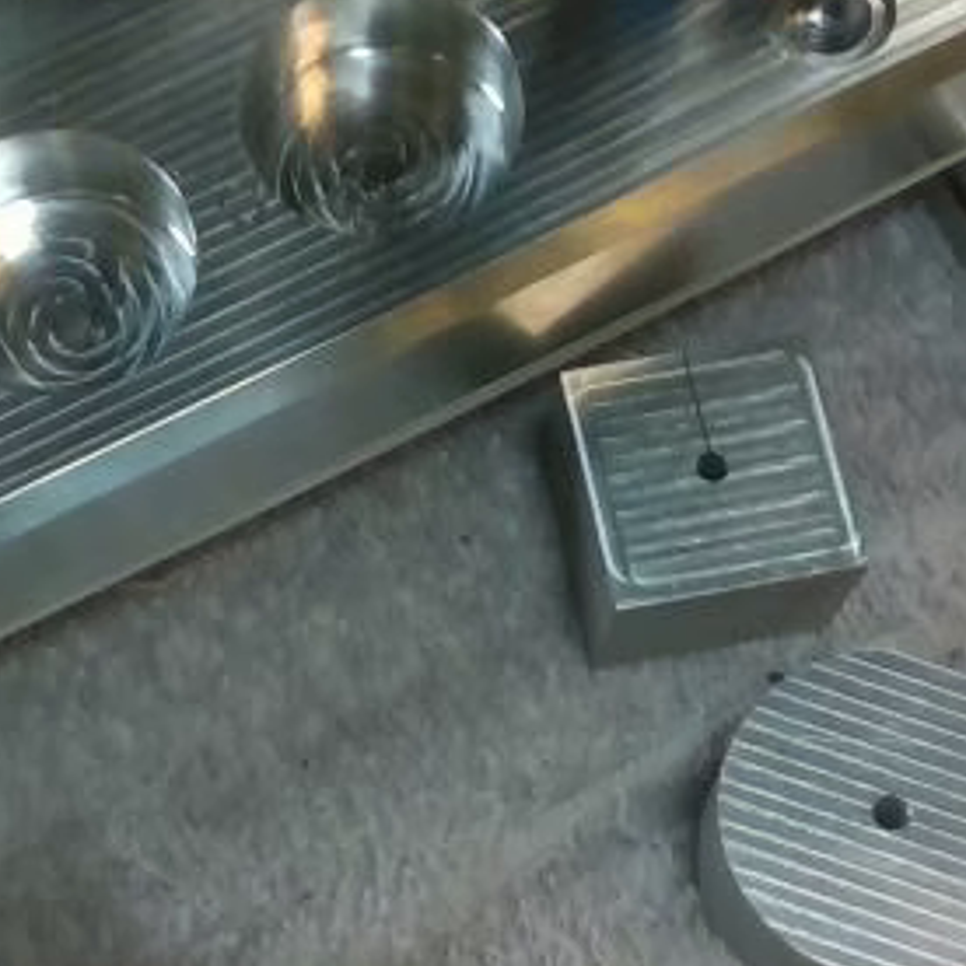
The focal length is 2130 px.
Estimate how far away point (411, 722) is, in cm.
33.7
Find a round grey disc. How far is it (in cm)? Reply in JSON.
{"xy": [887, 806], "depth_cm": 30.5}
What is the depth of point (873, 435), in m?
0.352
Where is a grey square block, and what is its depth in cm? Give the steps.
Position in the image: (708, 509)
Edge pixels: (685, 362), (730, 642)
Size in pixels = √((730 − 685)² + (642 − 362)²) = 284 px
True size ≈ 4.4 cm
Depth = focal length × true size / size in pixels = 2130 × 4.4 / 284 = 33.0 cm
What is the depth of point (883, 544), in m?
0.347
